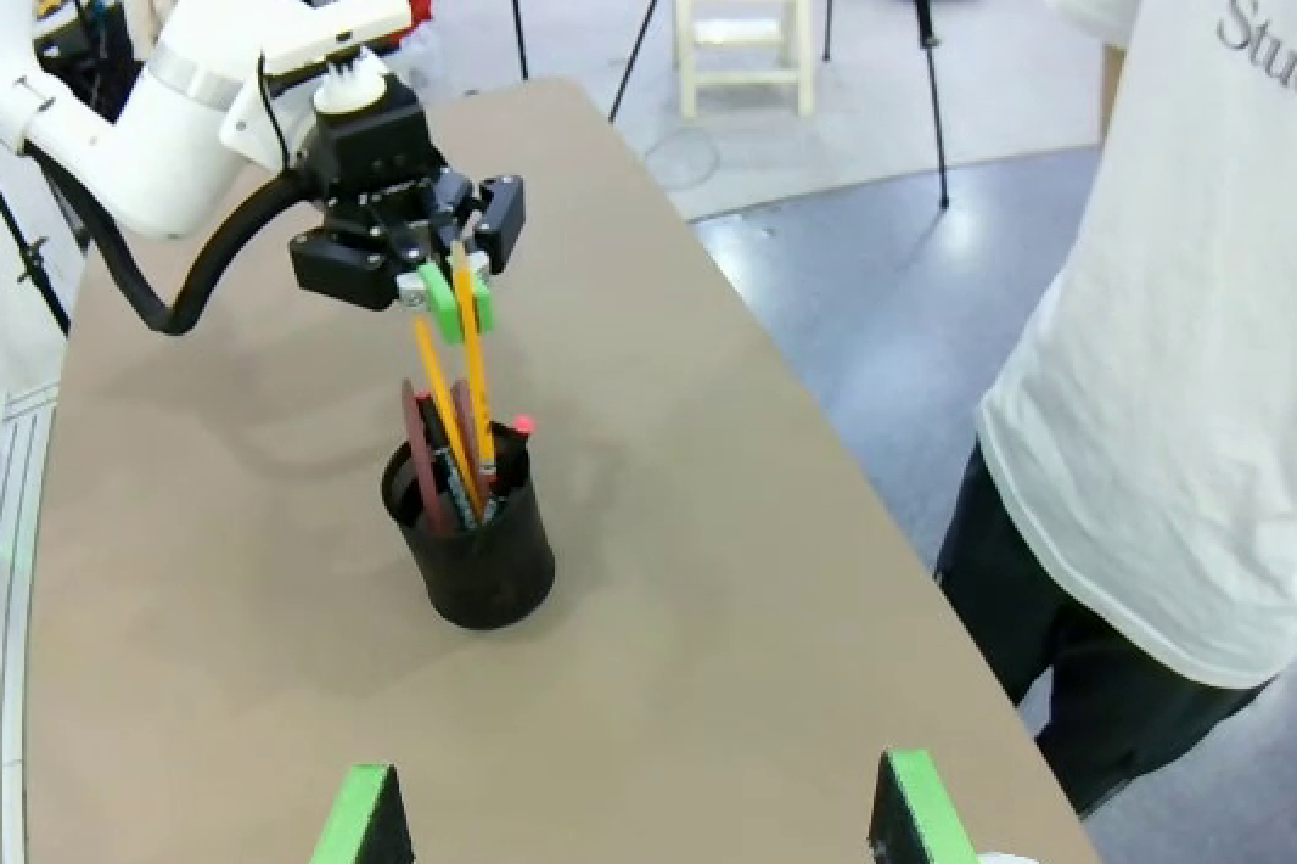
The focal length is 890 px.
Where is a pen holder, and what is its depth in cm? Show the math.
Position in the image: (487, 578)
Opposite edges: (409, 546), (539, 515)
Apparent size = sqrt((539 - 409)**2 + (546 - 515)**2) = 134 px
Actual size ~ 7.4 cm
Depth = focal length * actual size / apparent size = 890 * 7.4 / 134 = 49.1 cm
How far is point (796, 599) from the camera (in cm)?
52.3
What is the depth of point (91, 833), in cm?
45.7
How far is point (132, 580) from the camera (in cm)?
56.8
